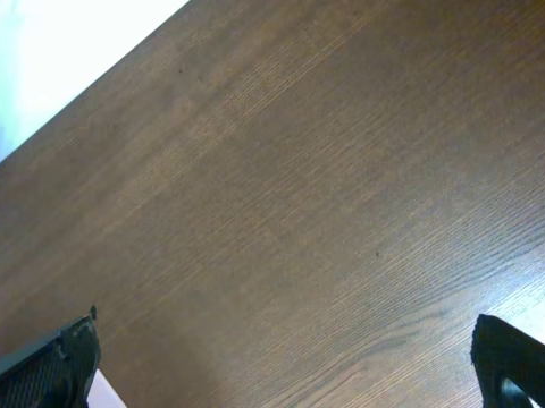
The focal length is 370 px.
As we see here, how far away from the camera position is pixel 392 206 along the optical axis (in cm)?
36.2

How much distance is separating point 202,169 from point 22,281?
0.246 meters

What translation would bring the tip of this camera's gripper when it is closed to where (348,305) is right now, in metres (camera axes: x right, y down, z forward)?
(0.074, 0.066, 0.270)

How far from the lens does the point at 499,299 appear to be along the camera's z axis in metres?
0.345

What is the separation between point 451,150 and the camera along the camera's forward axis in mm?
356

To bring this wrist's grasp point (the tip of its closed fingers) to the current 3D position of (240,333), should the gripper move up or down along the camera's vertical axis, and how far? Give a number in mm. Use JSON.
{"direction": "down", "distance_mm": 99}

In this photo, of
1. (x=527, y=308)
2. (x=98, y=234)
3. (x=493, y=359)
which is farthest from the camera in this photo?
(x=98, y=234)

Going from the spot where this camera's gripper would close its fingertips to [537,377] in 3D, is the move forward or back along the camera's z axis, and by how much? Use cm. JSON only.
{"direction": "back", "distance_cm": 2.4}

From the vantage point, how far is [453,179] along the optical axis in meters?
0.355

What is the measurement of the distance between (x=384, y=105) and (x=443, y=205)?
0.114 metres

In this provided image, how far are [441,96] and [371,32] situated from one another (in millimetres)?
96

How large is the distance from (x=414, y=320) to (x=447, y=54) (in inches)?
10.35

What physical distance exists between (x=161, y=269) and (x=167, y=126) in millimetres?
154

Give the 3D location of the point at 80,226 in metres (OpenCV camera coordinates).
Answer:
(-0.214, 0.025, 0.409)

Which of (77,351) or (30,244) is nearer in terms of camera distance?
(77,351)

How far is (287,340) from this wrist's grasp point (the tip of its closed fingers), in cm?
29.7

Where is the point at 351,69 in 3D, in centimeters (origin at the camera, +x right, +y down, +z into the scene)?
(8.0, -13.7, 37.2)

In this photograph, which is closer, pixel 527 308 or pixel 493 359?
pixel 493 359

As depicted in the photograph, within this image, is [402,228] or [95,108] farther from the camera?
[95,108]

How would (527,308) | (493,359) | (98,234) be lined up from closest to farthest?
(493,359), (527,308), (98,234)

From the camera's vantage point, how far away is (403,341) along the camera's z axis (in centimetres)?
35.6

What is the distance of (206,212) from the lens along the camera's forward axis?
0.389 m

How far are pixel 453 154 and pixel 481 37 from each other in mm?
119

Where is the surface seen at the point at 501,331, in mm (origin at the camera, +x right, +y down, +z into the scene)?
(52, 29, 83)

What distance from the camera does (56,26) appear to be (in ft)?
1.087

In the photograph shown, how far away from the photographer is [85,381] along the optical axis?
90mm

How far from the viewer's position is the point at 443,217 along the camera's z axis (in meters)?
0.355
